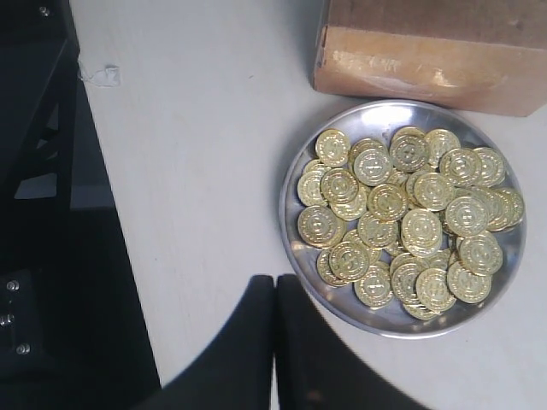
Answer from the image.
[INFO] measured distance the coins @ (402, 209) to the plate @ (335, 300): 9.6 cm.
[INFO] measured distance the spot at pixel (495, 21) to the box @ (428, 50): 4.5 cm.
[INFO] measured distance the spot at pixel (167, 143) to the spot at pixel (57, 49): 13.9 cm.
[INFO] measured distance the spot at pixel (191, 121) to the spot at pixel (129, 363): 22.0 cm.
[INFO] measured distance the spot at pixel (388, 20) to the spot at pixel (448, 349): 25.9 cm.
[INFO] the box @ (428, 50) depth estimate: 30.2 cm.
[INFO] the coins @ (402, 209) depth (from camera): 36.4 cm.
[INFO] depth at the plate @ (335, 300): 35.2 cm.
